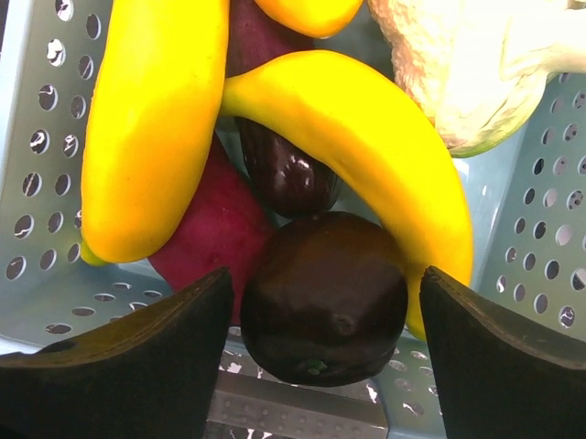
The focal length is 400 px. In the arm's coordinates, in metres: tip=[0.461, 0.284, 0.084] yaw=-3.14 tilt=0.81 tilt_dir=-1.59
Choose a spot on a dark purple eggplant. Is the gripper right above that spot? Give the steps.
Dark purple eggplant: pixel (326, 315)
Going straight down, the gripper lands at: (325, 274)
Error right in the image ≈ 0.000 m
Error up in the image ≈ -0.006 m
Image right, in the arm's axes = (cos(yaw), sin(yaw)) = (cos(-3.14), sin(-3.14)) = (-1.000, -0.002)
Image up, in the arm's axes = (-sin(yaw), cos(yaw)) = (0.002, -1.000)
Move = error right × image right + error up × image up = 0.000 × (-1.000, -0.002) + (-0.006) × (0.002, -1.000) = (0.000, 0.006) m
New position = tip + move = (0.461, 0.284) + (0.000, 0.006) = (0.461, 0.290) m
Length of the move = √(0.000² + 0.006²) = 0.006 m
Lined up (within 0.02 m)? 0.006 < 0.02, so yes
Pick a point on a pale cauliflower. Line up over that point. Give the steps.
Pale cauliflower: pixel (491, 64)
Going straight down, the gripper lands at: (325, 274)
Error right in the image ≈ 0.056 m
Error up in the image ≈ 0.074 m
Image right, in the arm's axes = (cos(yaw), sin(yaw)) = (cos(-3.14), sin(-3.14)) = (-1.000, -0.002)
Image up, in the arm's axes = (-sin(yaw), cos(yaw)) = (0.002, -1.000)
Move = error right × image right + error up × image up = 0.056 × (-1.000, -0.002) + 0.074 × (0.002, -1.000) = (-0.056, -0.074) m
New position = tip + move = (0.461, 0.284) + (-0.056, -0.074) = (0.405, 0.210) m
Length of the move = √((-0.056)² + (-0.074)²) = 0.093 m
Lined up to begin with (within 0.02 m)? 0.093 ≥ 0.02, so no
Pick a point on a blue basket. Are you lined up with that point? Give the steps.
Blue basket: pixel (573, 201)
Going straight down, the gripper lands at: (325, 274)
Error right in the image ≈ 0.104 m
Error up in the image ≈ 0.028 m
Image right, in the arm's axes = (cos(yaw), sin(yaw)) = (cos(-3.14), sin(-3.14)) = (-1.000, -0.002)
Image up, in the arm's axes = (-sin(yaw), cos(yaw)) = (0.002, -1.000)
Move = error right × image right + error up × image up = 0.104 × (-1.000, -0.002) + 0.028 × (0.002, -1.000) = (-0.104, -0.028) m
New position = tip + move = (0.461, 0.284) + (-0.104, -0.028) = (0.357, 0.256) m
Length of the move = √((-0.104)² + (-0.028)²) = 0.108 m
Lined up (within 0.02 m)? 0.108 ≥ 0.02, so no
